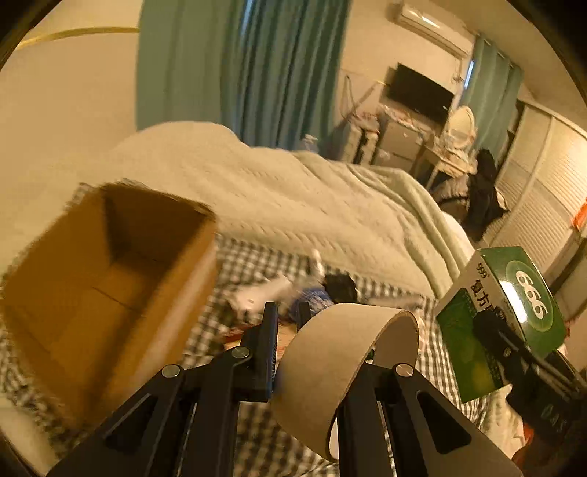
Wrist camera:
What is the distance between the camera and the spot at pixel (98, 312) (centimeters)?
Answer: About 25.9 centimeters.
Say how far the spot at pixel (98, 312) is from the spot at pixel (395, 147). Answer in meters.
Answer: About 2.233 meters.
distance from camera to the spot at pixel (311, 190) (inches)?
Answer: About 23.6 inches.
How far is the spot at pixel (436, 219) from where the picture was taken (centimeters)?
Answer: About 56.5 centimeters.
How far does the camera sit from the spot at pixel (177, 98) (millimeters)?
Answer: About 961 millimeters.
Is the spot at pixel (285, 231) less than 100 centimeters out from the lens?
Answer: Yes.
